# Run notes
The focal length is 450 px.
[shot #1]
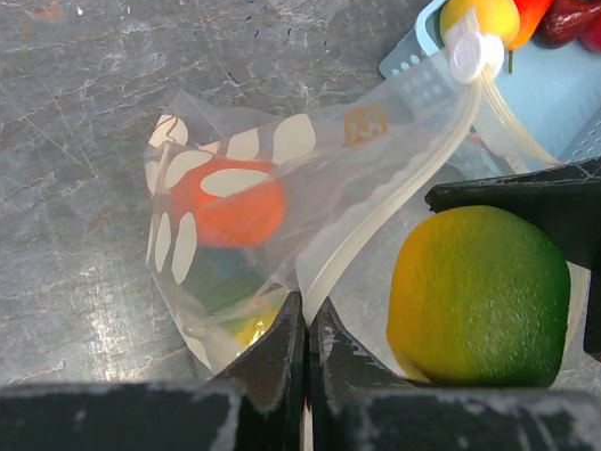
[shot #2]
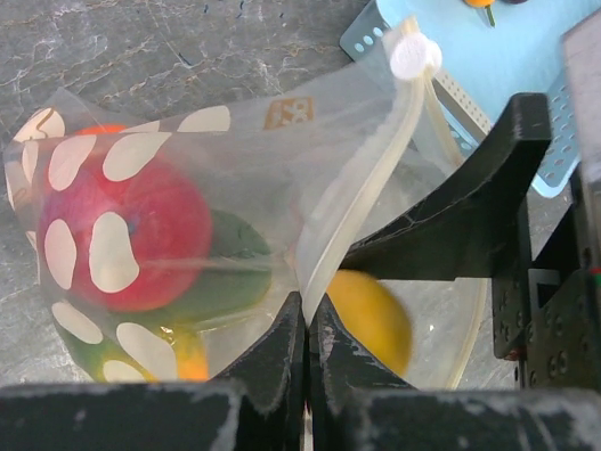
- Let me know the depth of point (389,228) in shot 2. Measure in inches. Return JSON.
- {"result_in": 7.1}
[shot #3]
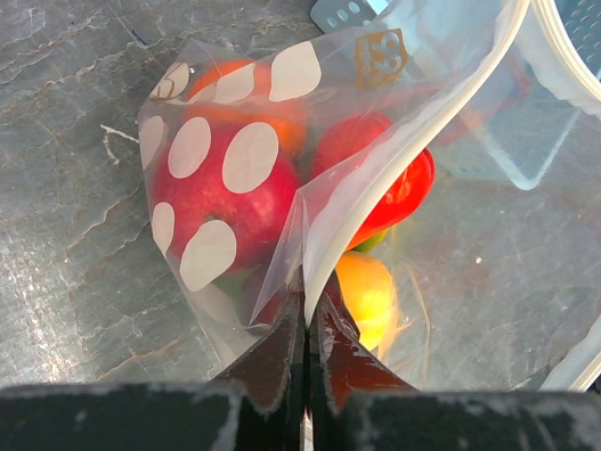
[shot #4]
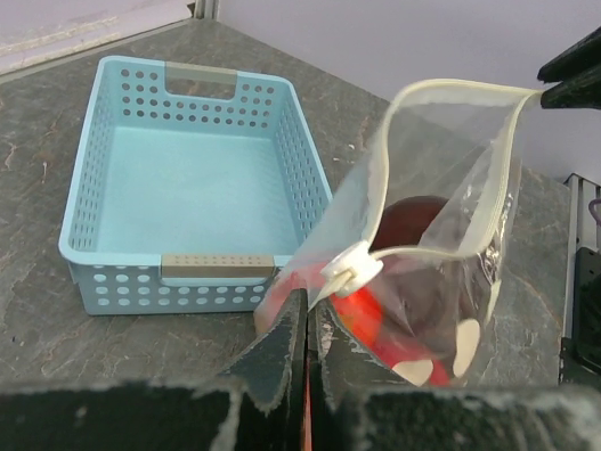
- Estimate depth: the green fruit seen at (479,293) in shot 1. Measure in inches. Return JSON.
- {"result_in": 5.2}
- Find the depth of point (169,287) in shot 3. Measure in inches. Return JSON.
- {"result_in": 12.0}
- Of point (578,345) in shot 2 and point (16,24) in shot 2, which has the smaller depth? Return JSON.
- {"result": "point (578,345) in shot 2"}
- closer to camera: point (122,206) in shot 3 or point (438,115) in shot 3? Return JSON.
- {"result": "point (438,115) in shot 3"}
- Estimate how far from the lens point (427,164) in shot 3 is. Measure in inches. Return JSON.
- {"result_in": 8.7}
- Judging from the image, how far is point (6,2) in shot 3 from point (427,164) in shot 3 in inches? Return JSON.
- {"result_in": 9.9}
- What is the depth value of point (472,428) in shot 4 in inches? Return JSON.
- {"result_in": 1.2}
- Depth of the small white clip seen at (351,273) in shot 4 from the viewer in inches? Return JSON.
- {"result_in": 4.7}
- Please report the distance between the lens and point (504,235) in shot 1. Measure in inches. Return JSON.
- {"result_in": 5.6}
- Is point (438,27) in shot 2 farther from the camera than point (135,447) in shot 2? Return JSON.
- {"result": true}
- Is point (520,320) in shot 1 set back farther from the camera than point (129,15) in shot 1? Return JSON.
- {"result": false}
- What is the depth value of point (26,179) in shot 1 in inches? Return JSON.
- {"result_in": 12.3}
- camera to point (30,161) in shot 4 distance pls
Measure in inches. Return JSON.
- {"result_in": 18.2}
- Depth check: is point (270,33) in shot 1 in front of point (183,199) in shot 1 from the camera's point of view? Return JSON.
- {"result": false}
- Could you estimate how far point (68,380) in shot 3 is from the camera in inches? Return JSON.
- {"result_in": 11.1}
